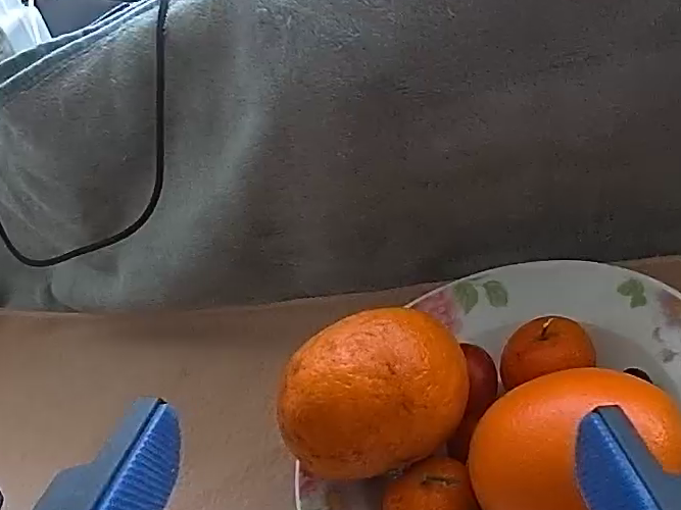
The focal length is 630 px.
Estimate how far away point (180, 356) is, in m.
0.374
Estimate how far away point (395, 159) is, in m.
0.272
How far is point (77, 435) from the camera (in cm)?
35.0
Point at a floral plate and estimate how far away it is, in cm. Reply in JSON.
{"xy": [643, 325], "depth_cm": 24.8}
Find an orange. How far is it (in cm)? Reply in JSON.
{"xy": [371, 395], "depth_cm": 20.0}
